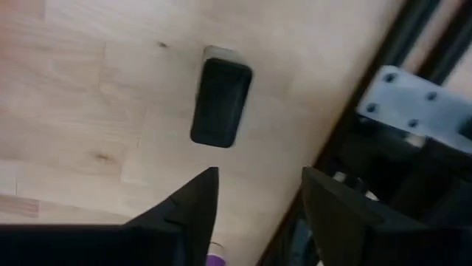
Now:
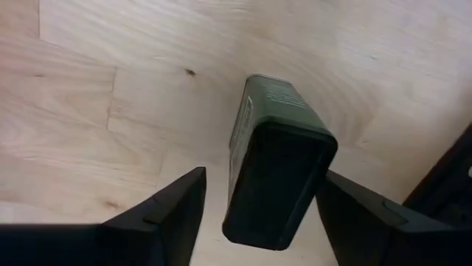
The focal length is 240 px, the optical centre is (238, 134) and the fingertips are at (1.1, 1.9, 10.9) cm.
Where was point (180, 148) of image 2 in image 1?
[157, 106]
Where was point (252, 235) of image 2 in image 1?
[207, 136]
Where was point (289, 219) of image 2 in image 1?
[229, 123]
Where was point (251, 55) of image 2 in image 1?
[207, 31]
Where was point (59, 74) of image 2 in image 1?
[59, 47]
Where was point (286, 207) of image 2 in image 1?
[226, 115]
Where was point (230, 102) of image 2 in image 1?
[193, 68]
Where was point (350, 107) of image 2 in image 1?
[279, 70]
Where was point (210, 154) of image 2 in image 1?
[180, 109]
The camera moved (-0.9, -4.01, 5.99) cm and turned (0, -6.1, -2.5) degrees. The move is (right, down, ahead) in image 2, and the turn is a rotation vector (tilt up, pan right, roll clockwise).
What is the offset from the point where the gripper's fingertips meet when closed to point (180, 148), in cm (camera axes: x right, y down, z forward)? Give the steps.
In image 1: (157, 106)
Lens distortion: small
With the camera's turn undone = (157, 106) rotated by (0, 6.1, 2.5) degrees = (186, 104)
Parallax in y = 104 - 148 = -44 px
Pixels from centre = 104 - 134 = -30 px
Depth = (focal length * move down - pixels from centre * move ahead) / parallax = (240 * (-4.01) - (-30) * 5.99) / (-44) = (-962.4 - (-179.7)) / (-44) = -782.7 / (-44) = 17.8 cm
Right of the camera = (x - centre x) * depth / focal length = (180 - 238) * 17.8 / 240 = -4.3 cm
Down from the camera = (y - centre y) * depth / focal length = (148 - 134) * 17.8 / 240 = 1.0 cm
From the fingertips = (right, down, depth) - fingertips = (-4.3, 1.0, 17.8) - (1.1, 1.9, 10.9) = (-5.4, -0.9, 6.9) cm
Between the fingers? no
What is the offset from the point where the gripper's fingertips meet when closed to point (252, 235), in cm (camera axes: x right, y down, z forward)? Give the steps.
In image 1: (207, 136)
Lens distortion: small
With the camera's turn undone = (207, 136) rotated by (0, 6.1, 2.5) degrees = (233, 135)
Parallax in y = 135 - 235 = -100 px
Pixels from centre = 135 - 134 = 1 px
Depth = (focal length * move down - pixels from centre * move ahead) / parallax = (240 * (-4.01) - 1 * 5.99) / (-100) = (-962.4 - 5.99) / (-100) = -968.39 / (-100) = 9.7 cm
Right of the camera = (x - centre x) * depth / focal length = (252 - 238) * 9.7 / 240 = 0.6 cm
Down from the camera = (y - centre y) * depth / focal length = (235 - 134) * 9.7 / 240 = 4.1 cm
From the fingertips = (right, down, depth) - fingertips = (0.6, 4.1, 9.7) - (1.1, 1.9, 10.9) = (-0.5, 2.2, -1.2) cm
Between the fingers? maybe
